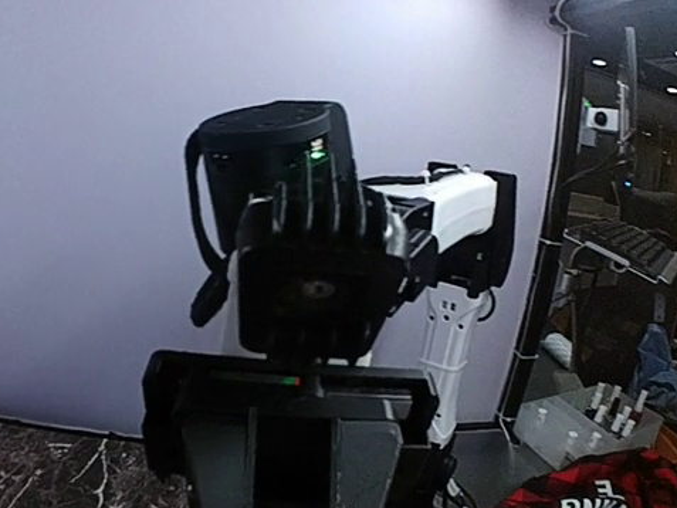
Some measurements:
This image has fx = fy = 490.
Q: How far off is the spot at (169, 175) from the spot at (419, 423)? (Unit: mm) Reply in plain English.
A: Between the spot at (419, 423) and the spot at (169, 175), the distance is 595 millimetres.
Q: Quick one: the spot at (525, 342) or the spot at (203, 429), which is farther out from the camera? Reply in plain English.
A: Checking the spot at (203, 429) against the spot at (525, 342), the farther from the camera turns out to be the spot at (525, 342).
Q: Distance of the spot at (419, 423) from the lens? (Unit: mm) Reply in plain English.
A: From where the picture was taken, the spot at (419, 423) is about 166 millimetres away.
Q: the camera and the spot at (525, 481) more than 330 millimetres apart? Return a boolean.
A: true
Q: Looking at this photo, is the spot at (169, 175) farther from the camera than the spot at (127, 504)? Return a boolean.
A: true
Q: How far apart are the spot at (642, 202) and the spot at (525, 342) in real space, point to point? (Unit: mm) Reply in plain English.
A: The straight-line distance between the spot at (642, 202) and the spot at (525, 342) is 841 millimetres.
